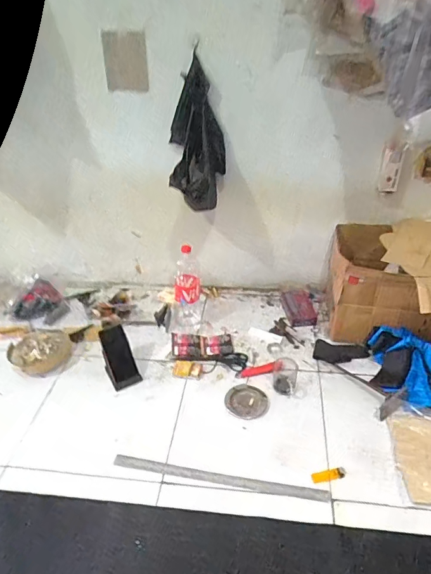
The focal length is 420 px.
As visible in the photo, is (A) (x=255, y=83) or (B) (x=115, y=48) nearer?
(B) (x=115, y=48)

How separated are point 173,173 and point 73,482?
0.83 m

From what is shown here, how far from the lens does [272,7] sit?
1009mm

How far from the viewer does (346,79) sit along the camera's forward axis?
111.3cm

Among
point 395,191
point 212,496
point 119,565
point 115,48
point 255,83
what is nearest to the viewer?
point 119,565

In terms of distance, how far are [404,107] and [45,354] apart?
1187 mm

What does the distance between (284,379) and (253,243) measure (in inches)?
19.94

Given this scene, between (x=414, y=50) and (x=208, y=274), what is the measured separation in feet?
3.24

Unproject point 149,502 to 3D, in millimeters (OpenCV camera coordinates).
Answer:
(-152, 502, 976)

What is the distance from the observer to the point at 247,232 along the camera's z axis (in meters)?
1.45

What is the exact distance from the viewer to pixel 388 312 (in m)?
1.27

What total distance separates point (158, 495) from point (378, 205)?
1149mm

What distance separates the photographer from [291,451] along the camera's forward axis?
1.06 metres

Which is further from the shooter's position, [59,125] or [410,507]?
[59,125]

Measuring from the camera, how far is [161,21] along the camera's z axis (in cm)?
108.3

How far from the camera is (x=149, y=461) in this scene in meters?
1.04

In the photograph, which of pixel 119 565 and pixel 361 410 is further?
pixel 361 410

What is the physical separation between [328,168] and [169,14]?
0.66 m

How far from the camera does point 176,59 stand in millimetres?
1155

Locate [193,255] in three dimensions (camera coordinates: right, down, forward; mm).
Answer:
(-81, -117, 1560)

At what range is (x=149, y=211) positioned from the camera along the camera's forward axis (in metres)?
1.45

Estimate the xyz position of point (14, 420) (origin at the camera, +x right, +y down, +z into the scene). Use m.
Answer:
(-0.547, 0.364, 1.145)

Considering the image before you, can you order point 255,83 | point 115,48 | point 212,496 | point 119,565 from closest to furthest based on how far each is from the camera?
point 119,565
point 212,496
point 115,48
point 255,83
